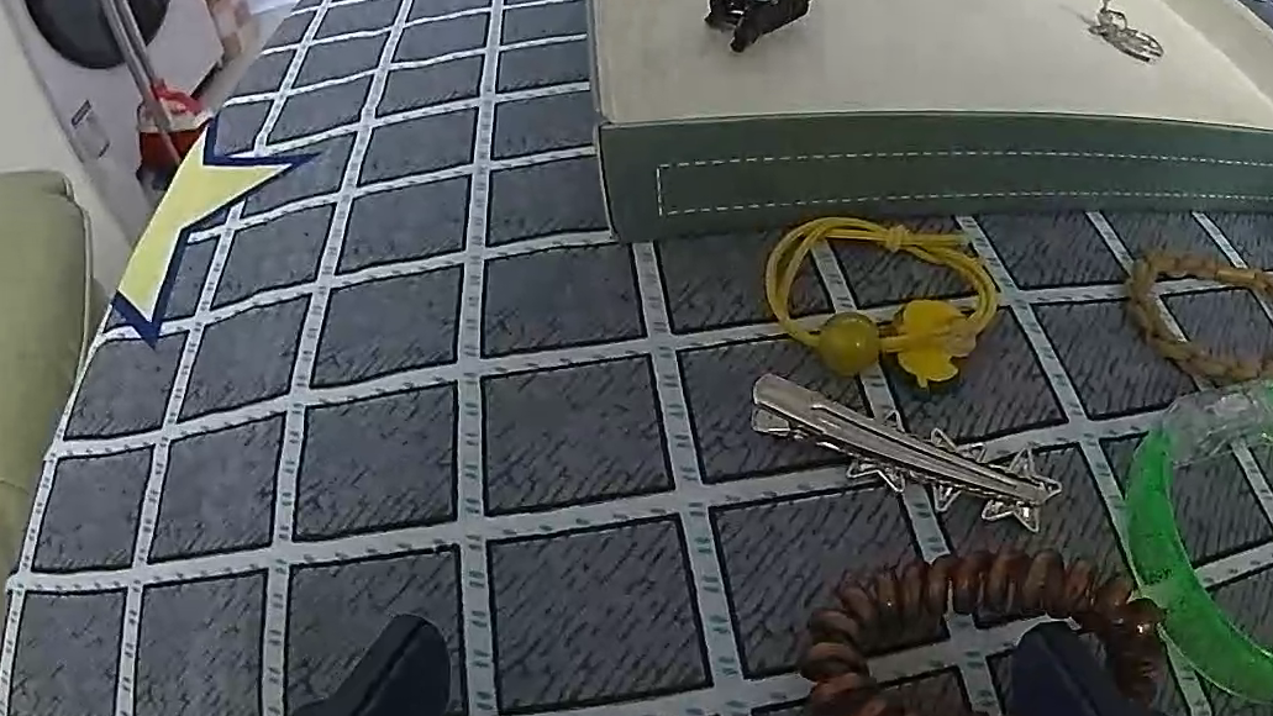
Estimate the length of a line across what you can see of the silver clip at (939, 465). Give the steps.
Real size ~ 6.3 cm
Opposite edges: (752, 411), (1050, 498)
Apparent size = sqrt((1050 - 752)**2 + (498 - 411)**2) = 310 px
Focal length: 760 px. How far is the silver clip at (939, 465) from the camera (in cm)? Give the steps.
Depth = focal length * real size / apparent size = 760 * 6.3 / 310 = 15.4 cm
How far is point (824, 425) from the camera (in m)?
0.145
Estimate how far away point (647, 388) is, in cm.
16.1
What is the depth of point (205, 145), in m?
0.222
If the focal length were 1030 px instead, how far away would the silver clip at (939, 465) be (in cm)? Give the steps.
Depth = focal length * real size / apparent size = 1030 * 6.3 / 310 = 20.9 cm
